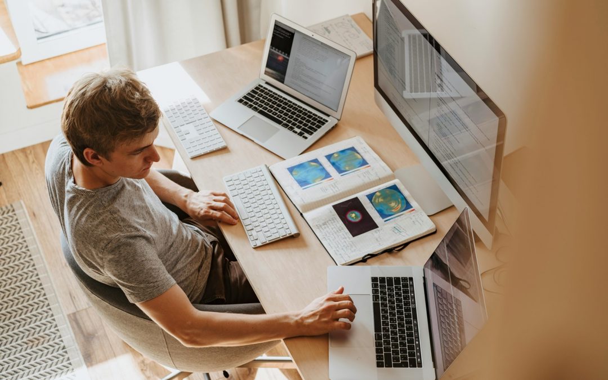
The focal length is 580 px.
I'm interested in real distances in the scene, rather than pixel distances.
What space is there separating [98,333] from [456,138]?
1.54m

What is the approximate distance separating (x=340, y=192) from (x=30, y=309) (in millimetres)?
1378

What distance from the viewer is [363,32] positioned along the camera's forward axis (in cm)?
206

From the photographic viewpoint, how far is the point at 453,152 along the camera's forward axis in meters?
1.32

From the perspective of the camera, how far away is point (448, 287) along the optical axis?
1.17 meters

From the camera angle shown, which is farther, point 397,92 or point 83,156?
point 397,92

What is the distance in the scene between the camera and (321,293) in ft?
4.46

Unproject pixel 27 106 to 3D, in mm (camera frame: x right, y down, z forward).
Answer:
(-1287, -388, 2693)

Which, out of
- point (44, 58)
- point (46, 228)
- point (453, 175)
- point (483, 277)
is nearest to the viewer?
point (483, 277)

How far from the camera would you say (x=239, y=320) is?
1.29 metres

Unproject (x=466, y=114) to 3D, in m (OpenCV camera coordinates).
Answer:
(0.34, -0.16, 1.21)

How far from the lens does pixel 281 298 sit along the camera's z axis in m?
1.36

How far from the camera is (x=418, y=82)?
140 centimetres

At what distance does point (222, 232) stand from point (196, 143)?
0.33m

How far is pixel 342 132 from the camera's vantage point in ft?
5.69

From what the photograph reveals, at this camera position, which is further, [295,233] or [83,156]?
[295,233]

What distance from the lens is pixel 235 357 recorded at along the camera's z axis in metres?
1.46

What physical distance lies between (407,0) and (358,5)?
0.26 meters

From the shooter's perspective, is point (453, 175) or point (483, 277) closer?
point (483, 277)

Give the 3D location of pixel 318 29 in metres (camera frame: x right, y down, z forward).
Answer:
(0.05, -0.57, 2.05)

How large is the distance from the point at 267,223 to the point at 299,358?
38cm

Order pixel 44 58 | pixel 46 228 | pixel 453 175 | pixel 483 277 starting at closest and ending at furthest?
pixel 483 277, pixel 453 175, pixel 46 228, pixel 44 58

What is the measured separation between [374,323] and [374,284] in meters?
0.10
